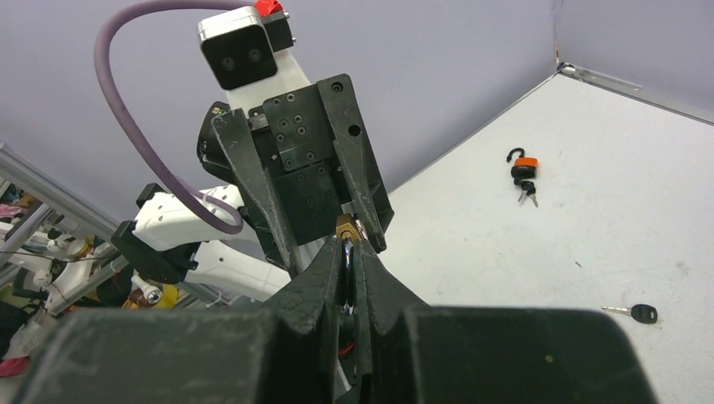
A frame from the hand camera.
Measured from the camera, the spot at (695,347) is 0.461 meters away.
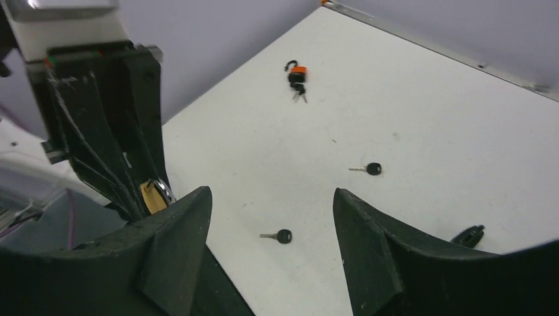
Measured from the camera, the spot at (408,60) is 0.692 meters away.
